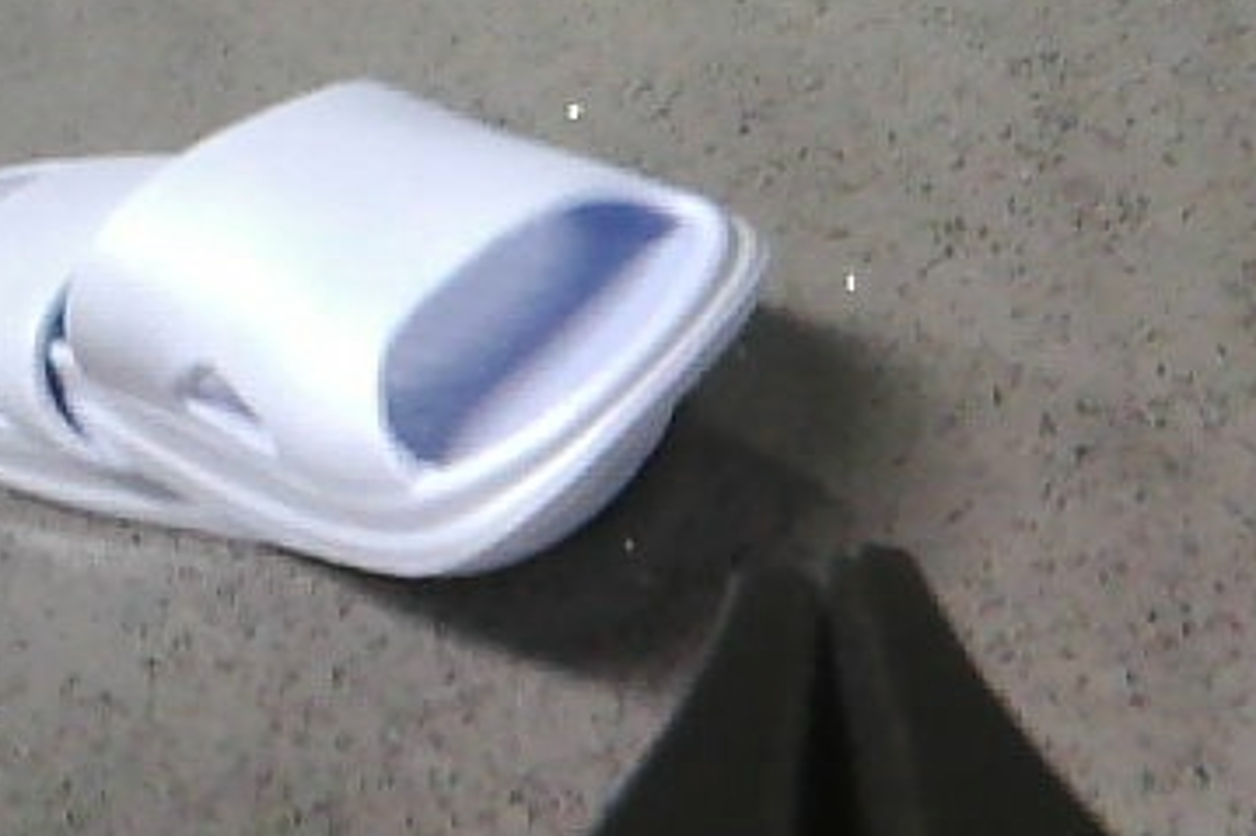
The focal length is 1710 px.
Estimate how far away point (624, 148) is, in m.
0.467
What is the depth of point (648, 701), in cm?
33.0
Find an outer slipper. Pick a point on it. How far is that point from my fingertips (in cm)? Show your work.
Where the fingertips would meet: pixel (838, 688), depth: about 11.7 cm
Outer slipper: pixel (376, 330), depth: about 29.5 cm
Ahead = object depth - fingertip depth = 29.5 - 11.7 = 17.8 cm
Right of the fingertips: about -7.8 cm
Down from the fingertips: about -1.3 cm
Distance = sqrt(ahead^2 + right^2 + down^2) = sqrt(17.8^2 + (-7.8)^2 + (-1.3)^2) = 19.5 cm
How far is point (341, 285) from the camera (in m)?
0.303
